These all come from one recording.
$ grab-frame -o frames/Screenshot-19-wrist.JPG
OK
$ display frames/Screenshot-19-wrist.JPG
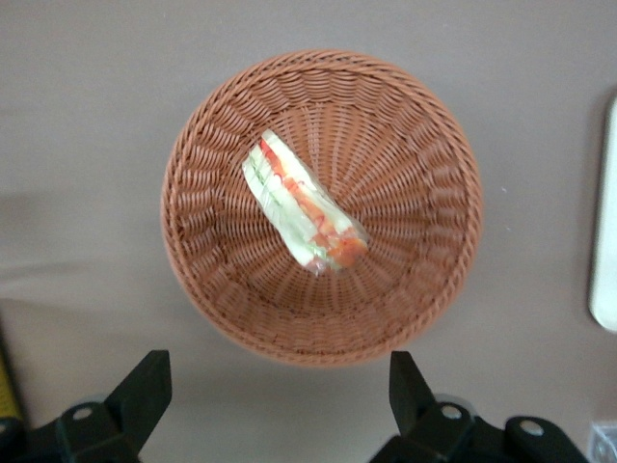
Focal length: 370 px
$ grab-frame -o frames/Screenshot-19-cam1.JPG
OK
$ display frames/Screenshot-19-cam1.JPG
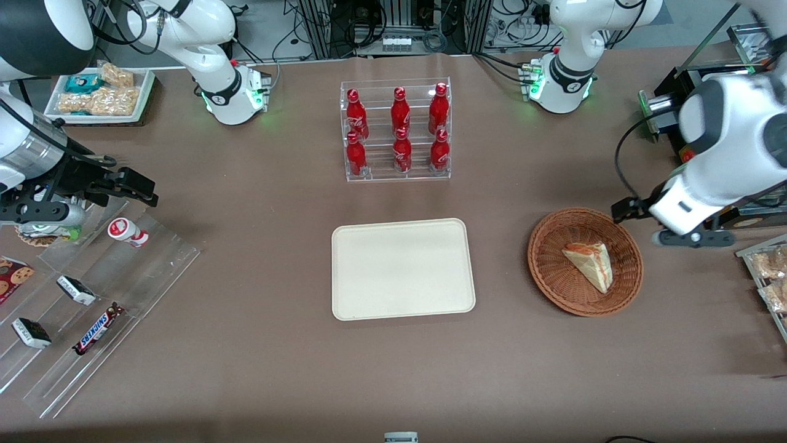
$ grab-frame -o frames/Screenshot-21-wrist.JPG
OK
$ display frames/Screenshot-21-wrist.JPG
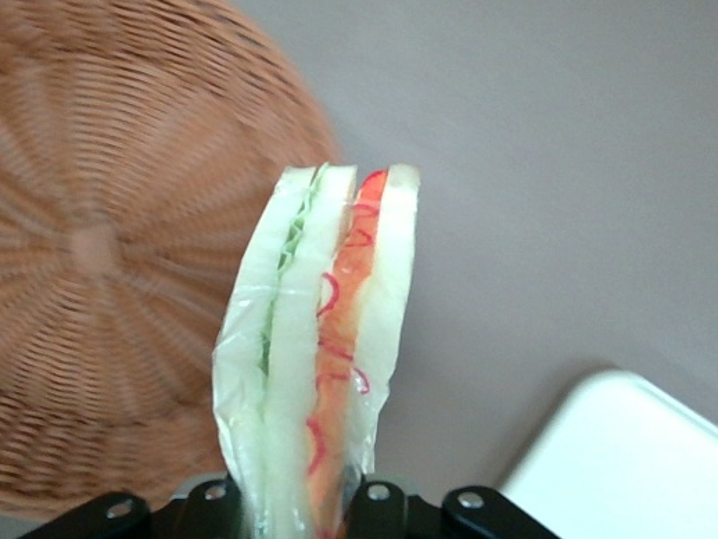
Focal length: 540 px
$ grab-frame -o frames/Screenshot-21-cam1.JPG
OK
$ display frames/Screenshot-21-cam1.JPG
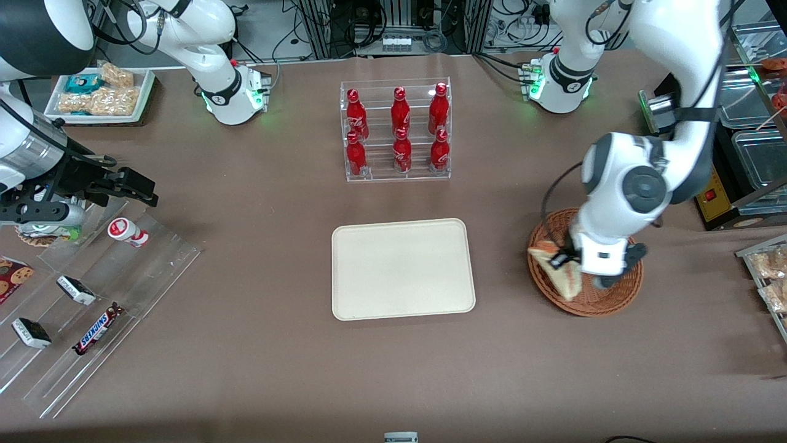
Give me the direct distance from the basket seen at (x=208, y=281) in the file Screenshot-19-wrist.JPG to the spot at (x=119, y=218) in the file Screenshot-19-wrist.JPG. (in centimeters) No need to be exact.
12 cm
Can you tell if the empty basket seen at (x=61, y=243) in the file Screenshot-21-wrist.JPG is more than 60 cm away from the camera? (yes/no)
no
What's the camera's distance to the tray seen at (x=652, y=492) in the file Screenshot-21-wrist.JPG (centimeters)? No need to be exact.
35 cm
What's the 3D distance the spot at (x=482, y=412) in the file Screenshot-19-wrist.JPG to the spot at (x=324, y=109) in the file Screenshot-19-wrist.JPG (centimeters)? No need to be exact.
40 cm
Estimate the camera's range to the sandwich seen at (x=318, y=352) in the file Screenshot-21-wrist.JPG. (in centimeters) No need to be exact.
13 cm
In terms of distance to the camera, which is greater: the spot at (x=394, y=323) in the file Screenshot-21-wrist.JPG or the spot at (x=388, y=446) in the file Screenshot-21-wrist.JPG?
the spot at (x=388, y=446) in the file Screenshot-21-wrist.JPG
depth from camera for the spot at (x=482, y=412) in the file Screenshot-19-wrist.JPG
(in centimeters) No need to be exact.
45 cm
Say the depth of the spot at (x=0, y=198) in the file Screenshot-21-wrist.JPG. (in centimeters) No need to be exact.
30 cm
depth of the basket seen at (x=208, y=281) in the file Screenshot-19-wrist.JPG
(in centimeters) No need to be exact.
37 cm
